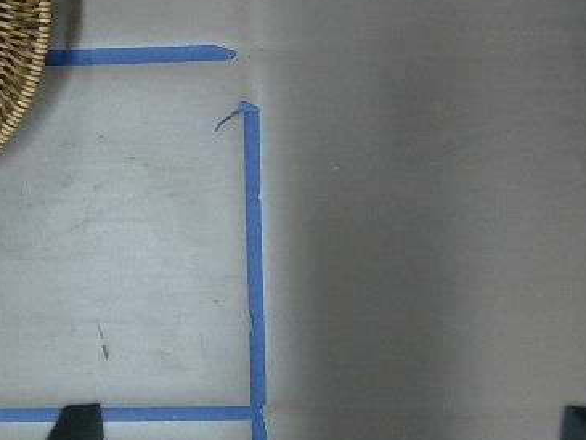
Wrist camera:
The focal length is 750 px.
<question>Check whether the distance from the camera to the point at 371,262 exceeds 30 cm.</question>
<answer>Yep.</answer>
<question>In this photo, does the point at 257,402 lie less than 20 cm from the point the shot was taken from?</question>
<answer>Nope.</answer>
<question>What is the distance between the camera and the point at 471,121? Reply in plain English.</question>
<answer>Along the camera's viewing axis, the point at 471,121 is 46.1 cm out.</answer>
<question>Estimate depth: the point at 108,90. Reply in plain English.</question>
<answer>The camera is separated from the point at 108,90 by 45.6 cm.</answer>
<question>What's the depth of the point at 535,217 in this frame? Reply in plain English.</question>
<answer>The distance between the camera and the point at 535,217 comes out to 47.5 cm.</answer>
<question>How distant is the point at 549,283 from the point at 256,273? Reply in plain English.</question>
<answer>Between the point at 256,273 and the point at 549,283, the distance is 18.6 cm.</answer>
